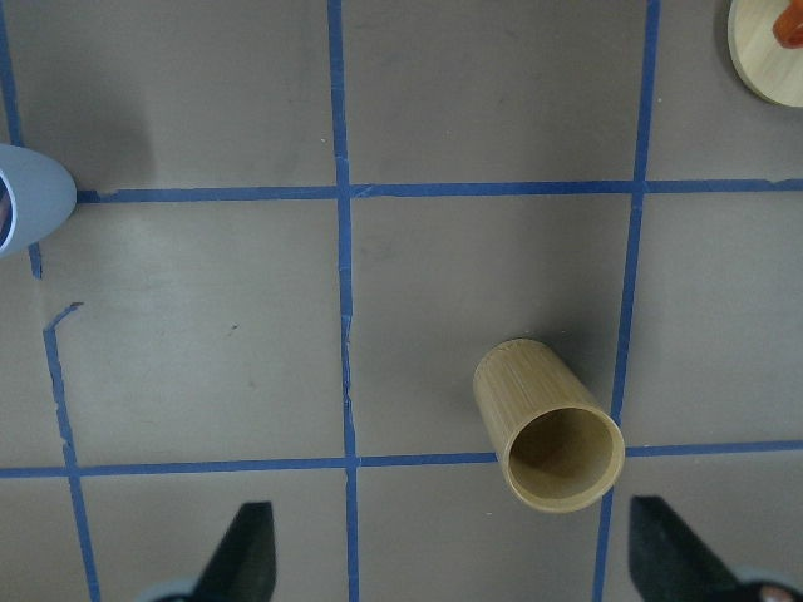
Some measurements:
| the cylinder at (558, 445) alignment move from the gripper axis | right: 0.11 m, down: 0.09 m |
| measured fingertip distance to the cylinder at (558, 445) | 0.31 m |
